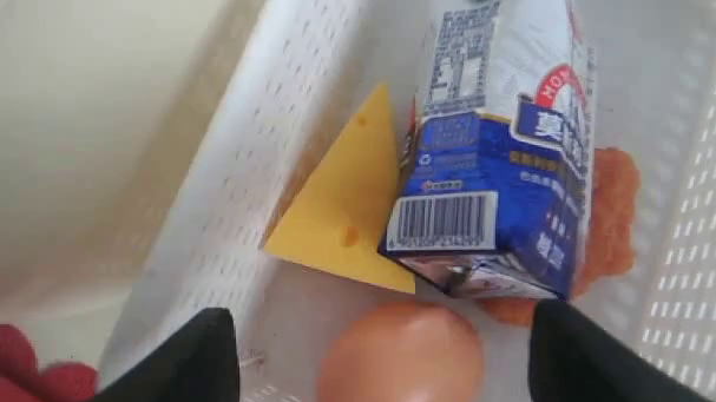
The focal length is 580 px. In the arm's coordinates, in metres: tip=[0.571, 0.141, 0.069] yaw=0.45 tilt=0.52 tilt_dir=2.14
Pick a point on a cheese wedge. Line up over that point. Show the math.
Cheese wedge: pixel (348, 201)
Where the gripper would land: (389, 326)
Error right in the image ≈ -0.013 m
Error up in the image ≈ 0.039 m
Image right, in the arm's axes = (cos(yaw), sin(yaw)) = (cos(0.45), sin(0.45)) = (0.900, 0.435)
Image up, in the arm's axes = (-sin(yaw), cos(yaw)) = (-0.435, 0.900)
Move = error right × image right + error up × image up = -0.013 × (0.900, 0.435) + 0.039 × (-0.435, 0.900) = (-0.029, 0.029) m
New position = tip + move = (0.571, 0.141) + (-0.029, 0.029) = (0.542, 0.170) m
Distance to move = √((-0.029)² + 0.029²) = 0.041 m
Lined up to begin with (within 0.02 m)? 0.041 ≥ 0.02, so no
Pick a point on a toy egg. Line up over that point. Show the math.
Toy egg: pixel (401, 380)
Where the gripper would land: (389, 326)
Error right in the image ≈ 0.004 m
Error up in the image ≈ -0.014 m
Image right, in the arm's axes = (cos(yaw), sin(yaw)) = (cos(0.45), sin(0.45)) = (0.900, 0.435)
Image up, in the arm's axes = (-sin(yaw), cos(yaw)) = (-0.435, 0.900)
Move = error right × image right + error up × image up = 0.004 × (0.900, 0.435) + (-0.014) × (-0.435, 0.900) = (0.010, -0.011) m
New position = tip + move = (0.571, 0.141) + (0.010, -0.011) = (0.581, 0.130) m
Distance to move = √(0.010² + (-0.011)²) = 0.015 m
Lined up to begin with (within 0.02 m)? 0.015 < 0.02, so yes
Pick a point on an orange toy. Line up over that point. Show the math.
Orange toy: pixel (608, 221)
Where the gripper would land: (389, 326)
Error right in the image ≈ 0.071 m
Error up in the image ≈ 0.035 m
Image right, in the arm's axes = (cos(yaw), sin(yaw)) = (cos(0.45), sin(0.45)) = (0.900, 0.435)
Image up, in the arm's axes = (-sin(yaw), cos(yaw)) = (-0.435, 0.900)
Move = error right × image right + error up × image up = 0.071 × (0.900, 0.435) + 0.035 × (-0.435, 0.900) = (0.049, 0.062) m
New position = tip + move = (0.571, 0.141) + (0.049, 0.062) = (0.620, 0.203) m
Distance to move = √(0.049² + 0.062²) = 0.079 m
Lined up to begin with (within 0.02 m)? 0.079 ≥ 0.02, so no
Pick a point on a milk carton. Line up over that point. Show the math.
Milk carton: pixel (500, 125)
Where the gripper would land: (389, 326)
Error right in the image ≈ 0.030 m
Error up in the image ≈ 0.055 m
Image right, in the arm's axes = (cos(yaw), sin(yaw)) = (cos(0.45), sin(0.45)) = (0.900, 0.435)
Image up, in the arm's axes = (-sin(yaw), cos(yaw)) = (-0.435, 0.900)
Move = error right × image right + error up × image up = 0.030 × (0.900, 0.435) + 0.055 × (-0.435, 0.900) = (0.003, 0.063) m
New position = tip + move = (0.571, 0.141) + (0.003, 0.063) = (0.574, 0.204) m
Distance to move = √(0.003² + 0.063²) = 0.063 m
Lined up to begin with (within 0.02 m)? 0.063 ≥ 0.02, so no
